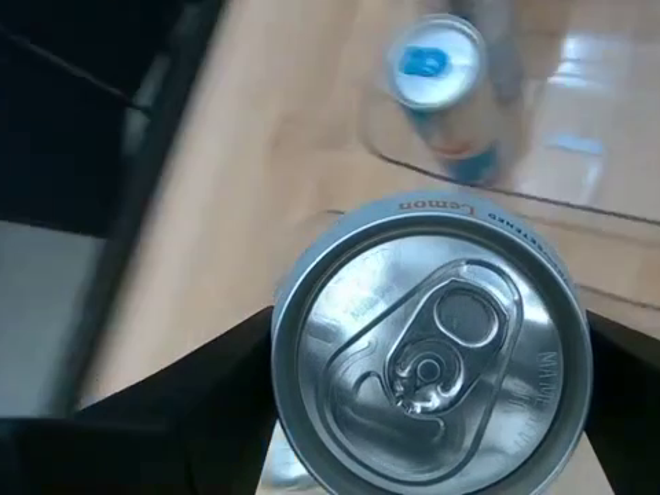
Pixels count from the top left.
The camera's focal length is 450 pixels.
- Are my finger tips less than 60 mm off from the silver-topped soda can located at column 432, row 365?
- Yes
